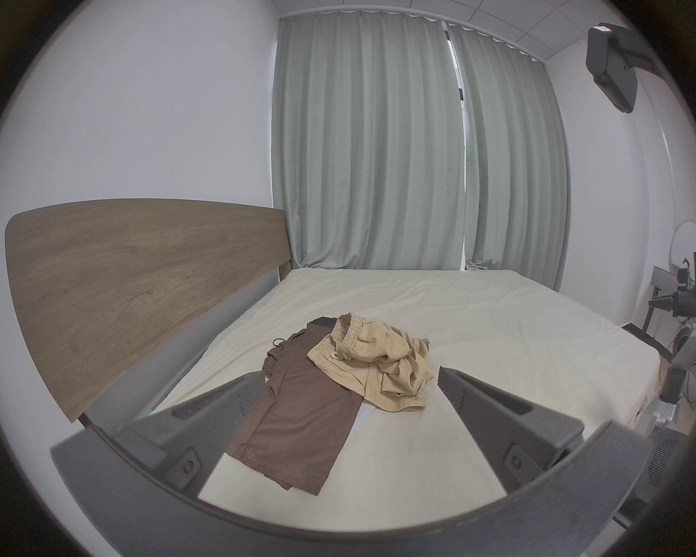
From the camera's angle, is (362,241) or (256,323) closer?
(256,323)

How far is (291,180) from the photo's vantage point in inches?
50.02

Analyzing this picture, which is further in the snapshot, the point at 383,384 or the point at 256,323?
the point at 256,323

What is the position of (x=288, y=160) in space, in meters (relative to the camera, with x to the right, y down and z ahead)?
(-0.434, -0.873, 1.211)

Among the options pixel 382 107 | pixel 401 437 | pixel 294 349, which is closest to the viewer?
pixel 401 437

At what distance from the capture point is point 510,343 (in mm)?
496

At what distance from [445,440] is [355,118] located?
5.723ft

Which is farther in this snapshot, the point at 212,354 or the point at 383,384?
the point at 212,354

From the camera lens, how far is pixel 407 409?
0.34 meters

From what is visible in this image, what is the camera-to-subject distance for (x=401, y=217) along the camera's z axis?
137.1 cm

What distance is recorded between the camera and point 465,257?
4.741 ft

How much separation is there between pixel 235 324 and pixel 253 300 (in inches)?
12.12

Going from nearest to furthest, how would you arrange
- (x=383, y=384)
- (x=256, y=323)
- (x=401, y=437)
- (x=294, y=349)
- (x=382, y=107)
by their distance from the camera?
(x=401, y=437)
(x=383, y=384)
(x=294, y=349)
(x=256, y=323)
(x=382, y=107)

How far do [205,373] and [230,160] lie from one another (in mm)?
965

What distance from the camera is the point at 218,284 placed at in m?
0.64

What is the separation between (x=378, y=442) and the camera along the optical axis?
27.7 cm

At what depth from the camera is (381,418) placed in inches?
12.96

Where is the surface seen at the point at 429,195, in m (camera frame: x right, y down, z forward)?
(0.623, -0.638, 1.301)

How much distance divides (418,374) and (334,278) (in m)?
0.93

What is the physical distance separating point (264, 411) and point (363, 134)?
158.4cm

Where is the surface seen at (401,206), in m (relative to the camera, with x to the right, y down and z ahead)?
(0.412, -0.548, 1.347)

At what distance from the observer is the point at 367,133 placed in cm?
115.2

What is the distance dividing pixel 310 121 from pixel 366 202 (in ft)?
2.48
